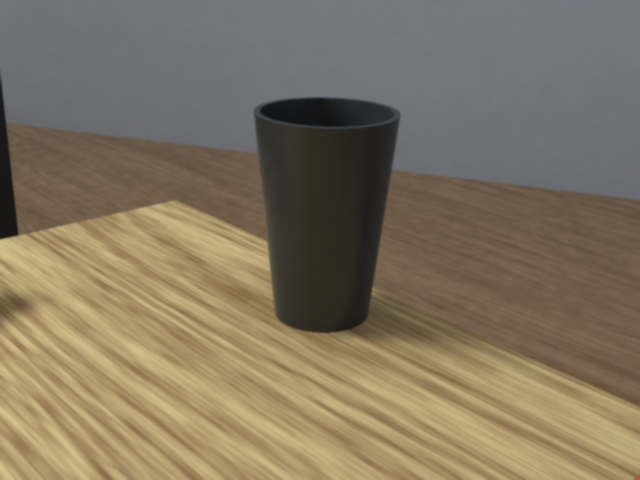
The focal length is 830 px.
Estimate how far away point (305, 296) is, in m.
0.418
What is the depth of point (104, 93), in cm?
440.3
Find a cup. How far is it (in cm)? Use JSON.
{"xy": [324, 205], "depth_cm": 39.4}
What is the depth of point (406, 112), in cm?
386.9
